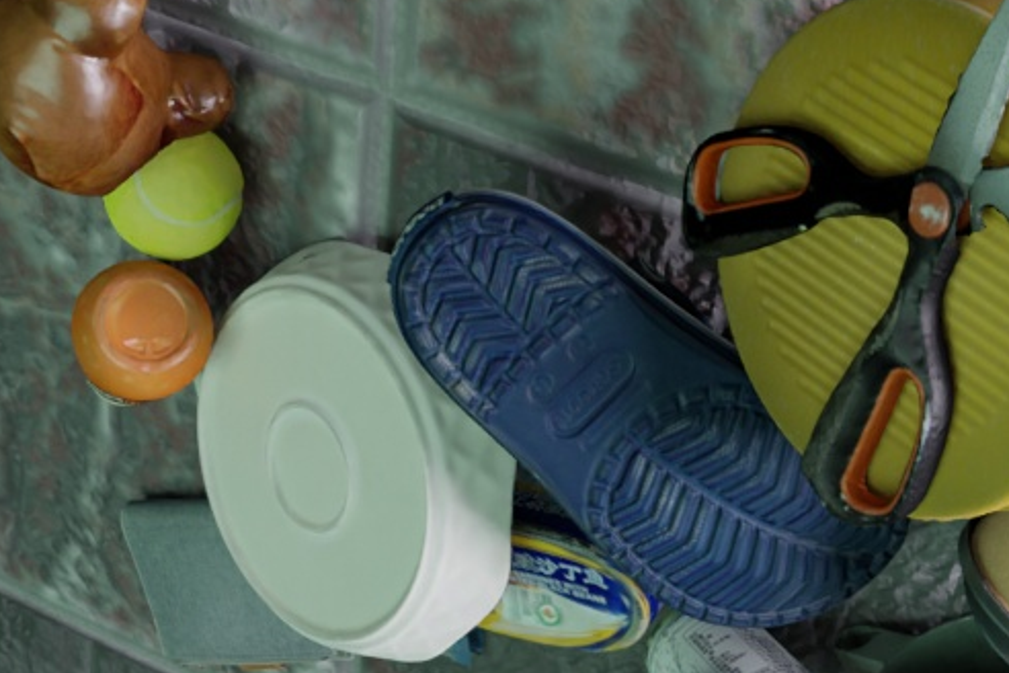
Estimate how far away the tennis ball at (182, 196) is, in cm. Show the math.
Opposite edges: (124, 242), (233, 152)
Physical size ≈ 6.7 cm
Apparent size = sqrt((233 - 124)^2 + (242 - 152)^2) = 141 px
Focal length ≈ 1880 px
Distance from the camera = focal length * physical size / apparent size = 1880 * 6.7 / 141 = 89.3 cm
